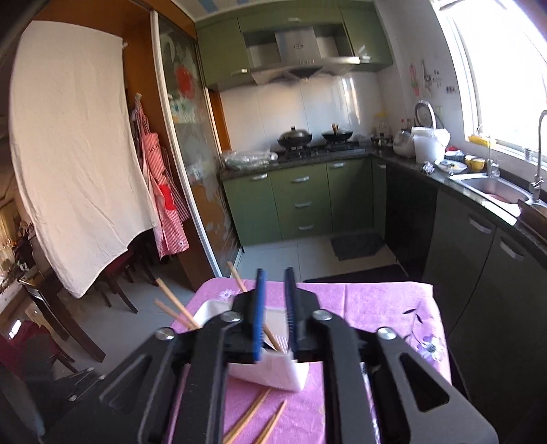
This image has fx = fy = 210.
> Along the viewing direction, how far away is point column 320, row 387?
That's 0.254 meters.
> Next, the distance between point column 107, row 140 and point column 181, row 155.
0.486 meters
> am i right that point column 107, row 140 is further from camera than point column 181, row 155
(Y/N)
N.
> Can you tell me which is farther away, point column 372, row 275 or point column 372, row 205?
Point column 372, row 205, it's more distant.
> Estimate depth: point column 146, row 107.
Close to 0.983 meters.
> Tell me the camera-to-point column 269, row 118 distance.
Estimated at 1.930 meters.
